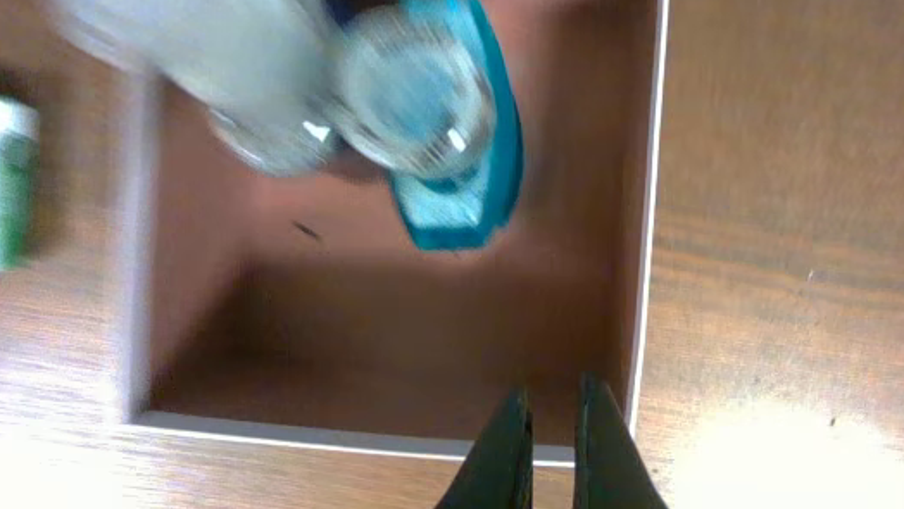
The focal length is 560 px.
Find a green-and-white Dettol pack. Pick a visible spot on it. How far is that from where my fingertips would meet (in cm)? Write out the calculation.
Where the fingertips would meet: pixel (530, 416), depth ≈ 9.5 cm
Green-and-white Dettol pack: pixel (16, 183), depth ≈ 29.0 cm
Forward = object depth - fingertip depth = 29.0 - 9.5 = 19.5 cm
Right of the fingertips ≈ -27.0 cm
Down from the fingertips ≈ -4.9 cm
Total distance = √(forward² + right² + down²) = √(19.5² + (-27.0)² + (-4.9)²) = 33.7 cm
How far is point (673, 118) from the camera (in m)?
0.294
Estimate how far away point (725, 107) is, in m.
0.293
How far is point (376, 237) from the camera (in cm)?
29.9
